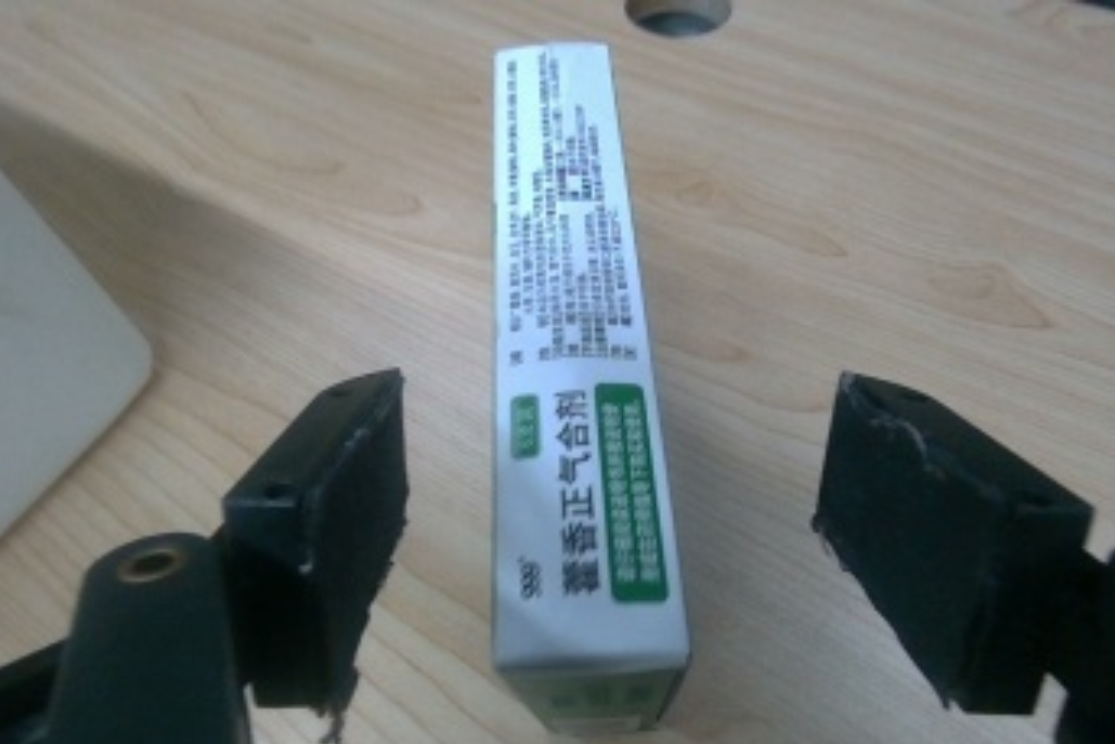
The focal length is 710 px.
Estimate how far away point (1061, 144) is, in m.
0.269
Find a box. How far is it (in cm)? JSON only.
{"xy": [590, 631], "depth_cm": 9.8}
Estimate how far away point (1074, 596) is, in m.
0.070
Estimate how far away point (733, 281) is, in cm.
24.4
